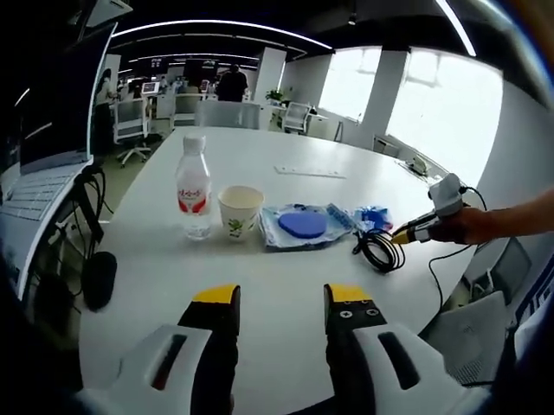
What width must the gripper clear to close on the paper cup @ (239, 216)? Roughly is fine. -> 6 centimetres
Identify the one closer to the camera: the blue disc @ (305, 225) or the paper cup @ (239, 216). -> the paper cup
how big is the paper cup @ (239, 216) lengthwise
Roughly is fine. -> 9 centimetres
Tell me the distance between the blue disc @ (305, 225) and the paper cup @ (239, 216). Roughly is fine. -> 15 centimetres
